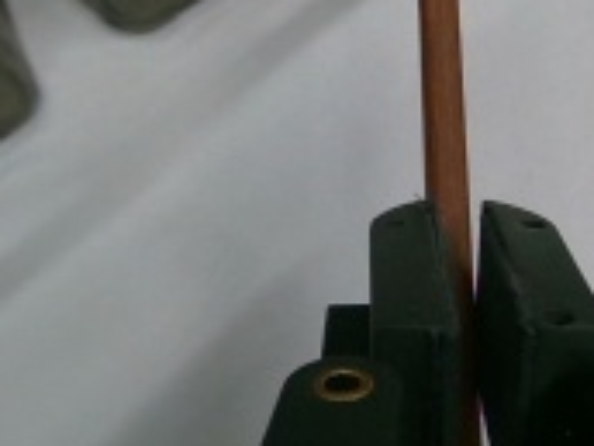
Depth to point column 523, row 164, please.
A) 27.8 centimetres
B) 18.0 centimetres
B
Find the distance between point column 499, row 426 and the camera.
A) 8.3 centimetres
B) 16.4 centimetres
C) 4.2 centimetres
A
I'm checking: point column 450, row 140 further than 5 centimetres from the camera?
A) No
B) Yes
B
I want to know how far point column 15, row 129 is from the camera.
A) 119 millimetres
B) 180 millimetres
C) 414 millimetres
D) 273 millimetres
B
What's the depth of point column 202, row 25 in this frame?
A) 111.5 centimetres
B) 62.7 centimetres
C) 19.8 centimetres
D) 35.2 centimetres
C
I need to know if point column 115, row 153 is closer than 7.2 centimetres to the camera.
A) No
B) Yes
A
